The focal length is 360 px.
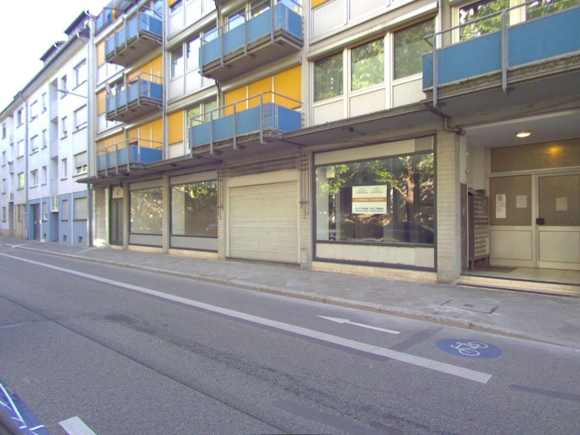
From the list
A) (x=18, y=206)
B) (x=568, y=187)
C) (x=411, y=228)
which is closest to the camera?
(x=568, y=187)

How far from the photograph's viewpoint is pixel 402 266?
8.64 metres

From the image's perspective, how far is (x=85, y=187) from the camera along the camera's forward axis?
22241 mm

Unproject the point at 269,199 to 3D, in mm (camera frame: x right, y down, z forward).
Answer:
(-663, -570, 11679)

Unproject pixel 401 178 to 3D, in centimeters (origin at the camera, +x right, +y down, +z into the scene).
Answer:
(452, -151, 1458)

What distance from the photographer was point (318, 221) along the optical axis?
1060 centimetres

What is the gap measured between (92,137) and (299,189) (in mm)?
16445

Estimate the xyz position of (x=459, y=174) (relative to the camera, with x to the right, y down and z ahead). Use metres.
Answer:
(3.71, -0.91, 7.87)

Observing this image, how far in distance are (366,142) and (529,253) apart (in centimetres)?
484

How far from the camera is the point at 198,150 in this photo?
11811 mm

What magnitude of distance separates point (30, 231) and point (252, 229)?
94.1 ft

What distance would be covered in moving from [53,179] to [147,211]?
13560 mm

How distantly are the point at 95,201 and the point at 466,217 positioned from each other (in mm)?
20129

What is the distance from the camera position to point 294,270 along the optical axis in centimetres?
1053

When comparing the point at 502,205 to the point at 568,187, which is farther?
the point at 502,205

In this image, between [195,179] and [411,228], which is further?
[411,228]

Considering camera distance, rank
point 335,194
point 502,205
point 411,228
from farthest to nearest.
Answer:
1. point 411,228
2. point 335,194
3. point 502,205

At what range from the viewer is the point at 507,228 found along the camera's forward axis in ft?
30.3

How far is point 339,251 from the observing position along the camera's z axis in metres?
9.84

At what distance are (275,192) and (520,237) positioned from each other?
6.85 m

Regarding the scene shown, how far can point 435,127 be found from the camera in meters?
8.01

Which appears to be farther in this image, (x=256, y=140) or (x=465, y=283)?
(x=256, y=140)

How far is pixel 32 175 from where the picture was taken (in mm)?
31391
